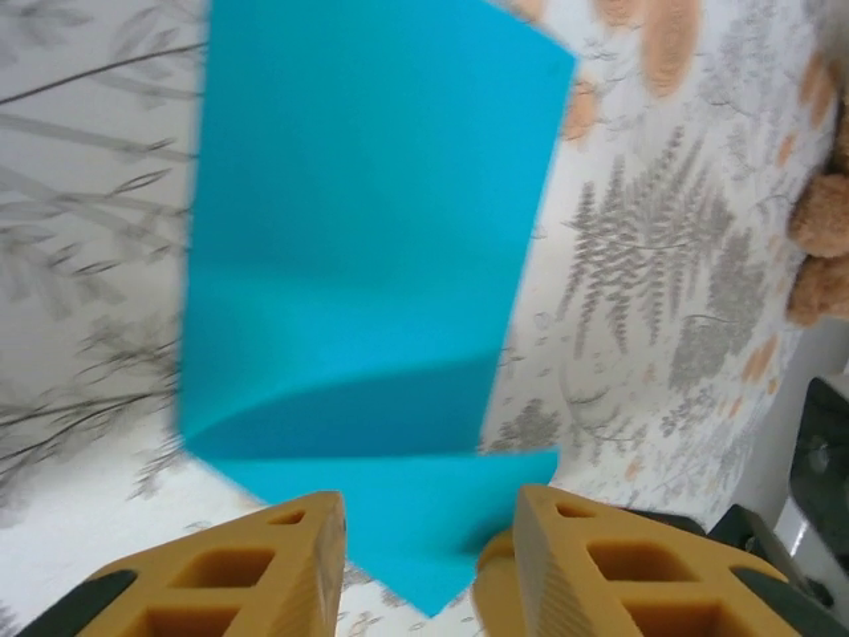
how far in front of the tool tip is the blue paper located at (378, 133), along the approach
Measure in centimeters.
5.0

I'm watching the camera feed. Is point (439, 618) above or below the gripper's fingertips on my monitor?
below

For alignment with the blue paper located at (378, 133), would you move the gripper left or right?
left

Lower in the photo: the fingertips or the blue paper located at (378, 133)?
the fingertips

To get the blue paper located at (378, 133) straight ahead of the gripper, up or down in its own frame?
up

